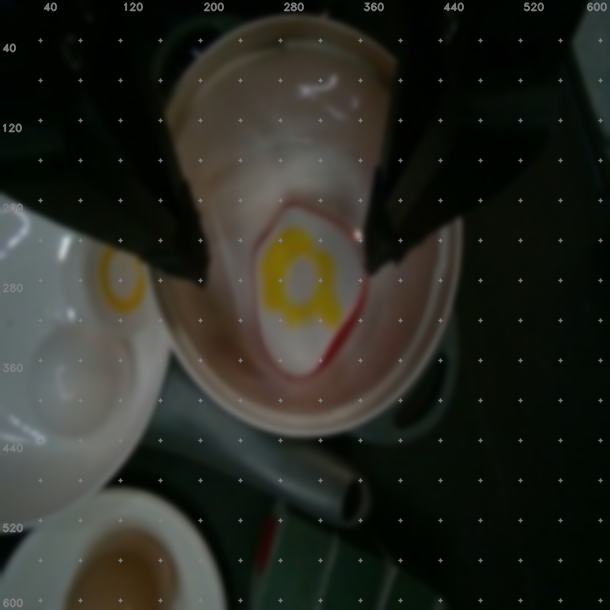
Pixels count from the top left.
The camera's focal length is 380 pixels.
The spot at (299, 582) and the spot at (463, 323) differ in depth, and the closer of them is the spot at (299, 582).
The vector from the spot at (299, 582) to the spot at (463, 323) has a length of 13.3 cm.
